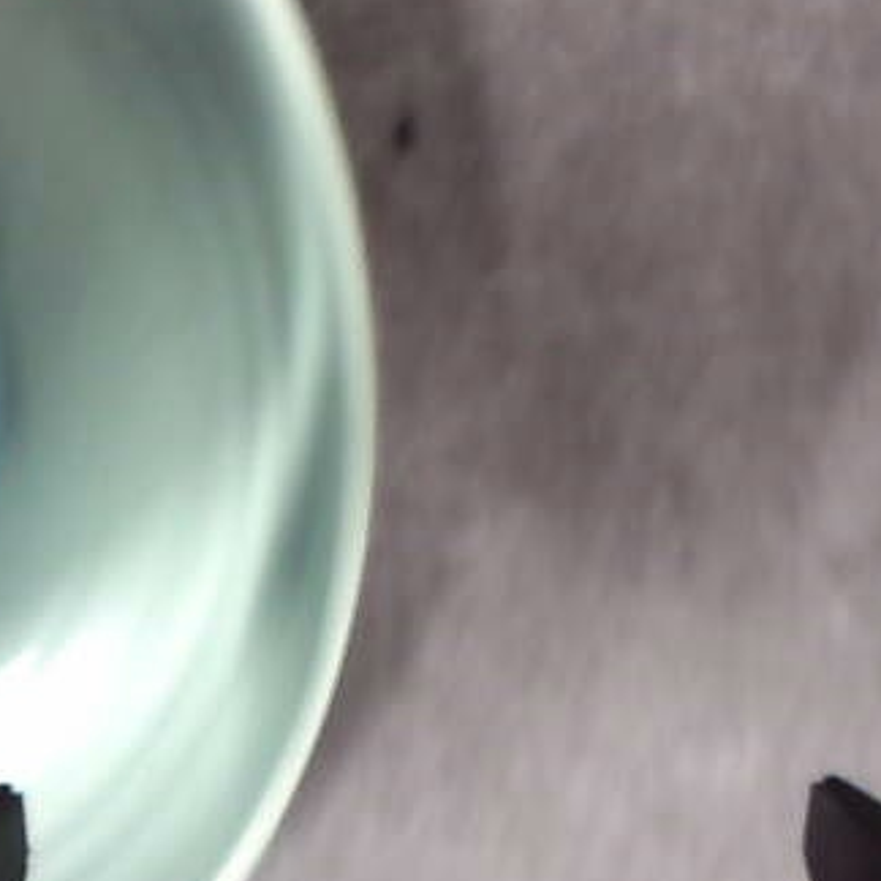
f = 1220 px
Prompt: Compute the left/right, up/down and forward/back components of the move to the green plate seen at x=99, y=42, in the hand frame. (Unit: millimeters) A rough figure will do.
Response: 40 left, 73 up, 60 forward

